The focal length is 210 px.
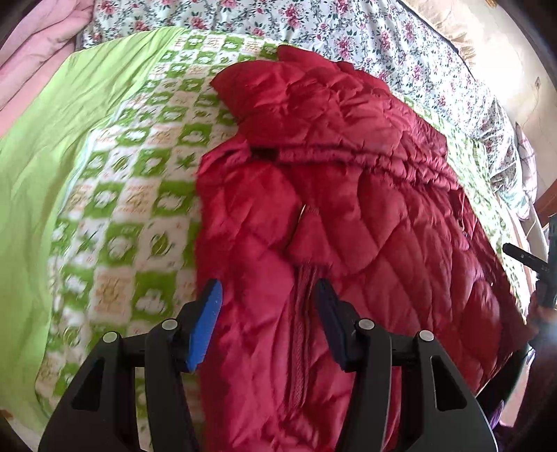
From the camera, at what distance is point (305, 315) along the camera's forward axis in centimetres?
14.3

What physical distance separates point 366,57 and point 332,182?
0.442m

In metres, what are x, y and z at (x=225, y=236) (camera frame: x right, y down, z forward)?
(-0.030, 0.006, 0.147)

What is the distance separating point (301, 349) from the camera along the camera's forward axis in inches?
5.08

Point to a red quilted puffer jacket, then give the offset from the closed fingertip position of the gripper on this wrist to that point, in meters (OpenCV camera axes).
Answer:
[348,195], offset (0.080, -0.067, 0.070)

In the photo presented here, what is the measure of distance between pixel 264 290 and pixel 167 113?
262 mm

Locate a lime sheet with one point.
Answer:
(45, 146)

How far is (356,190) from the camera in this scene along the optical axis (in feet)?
0.675

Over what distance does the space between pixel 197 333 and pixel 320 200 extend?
0.515ft

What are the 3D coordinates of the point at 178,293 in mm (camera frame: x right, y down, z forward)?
(-74, 54, 158)

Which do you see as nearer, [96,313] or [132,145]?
[96,313]

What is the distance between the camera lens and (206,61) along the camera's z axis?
12.19 inches

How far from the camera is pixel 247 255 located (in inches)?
5.67

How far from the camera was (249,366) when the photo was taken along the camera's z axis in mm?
103

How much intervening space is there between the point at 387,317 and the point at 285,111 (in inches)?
8.69

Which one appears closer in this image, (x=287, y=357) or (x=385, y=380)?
(x=385, y=380)

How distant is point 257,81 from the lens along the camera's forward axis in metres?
0.207

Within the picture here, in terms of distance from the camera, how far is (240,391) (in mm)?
91

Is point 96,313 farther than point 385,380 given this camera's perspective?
Yes
